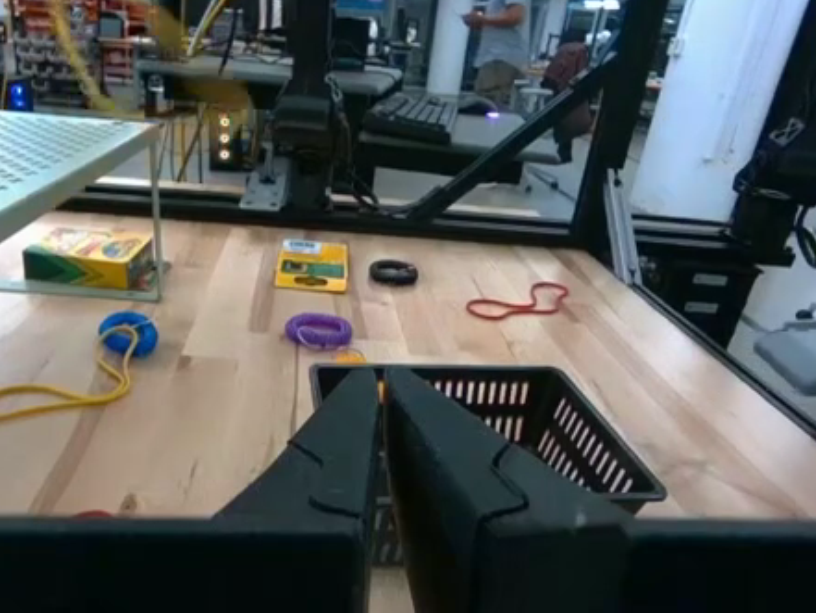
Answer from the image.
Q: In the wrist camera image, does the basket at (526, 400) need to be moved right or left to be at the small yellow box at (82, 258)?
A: left
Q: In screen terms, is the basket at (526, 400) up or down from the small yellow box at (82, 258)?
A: down
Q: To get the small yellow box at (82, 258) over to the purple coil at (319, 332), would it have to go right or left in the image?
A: right
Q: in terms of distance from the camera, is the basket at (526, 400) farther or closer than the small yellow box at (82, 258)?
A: closer
